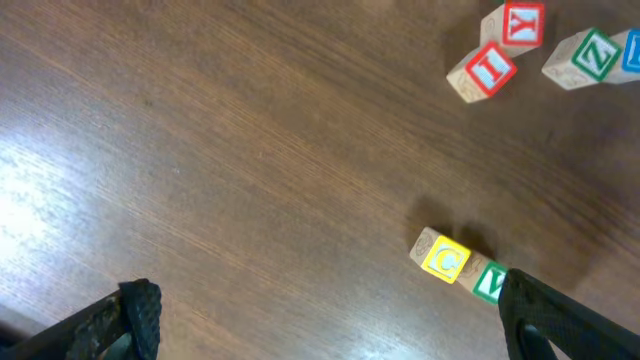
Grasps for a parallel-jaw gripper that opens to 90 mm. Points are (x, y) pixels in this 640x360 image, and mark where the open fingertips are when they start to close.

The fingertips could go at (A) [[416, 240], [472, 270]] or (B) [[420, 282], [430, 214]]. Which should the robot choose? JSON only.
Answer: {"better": "B", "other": "blocked"}

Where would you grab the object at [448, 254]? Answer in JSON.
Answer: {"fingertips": [[408, 275], [463, 228]]}

